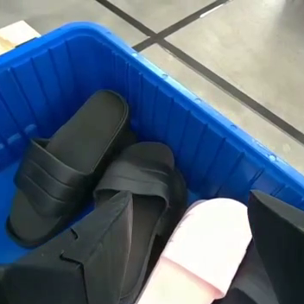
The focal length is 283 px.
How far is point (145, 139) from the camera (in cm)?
52.9
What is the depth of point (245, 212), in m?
0.405
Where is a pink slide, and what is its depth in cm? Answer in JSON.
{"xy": [197, 246], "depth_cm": 37.4}
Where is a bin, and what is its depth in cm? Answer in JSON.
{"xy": [180, 91], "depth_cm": 40.2}
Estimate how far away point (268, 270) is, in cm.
9.2
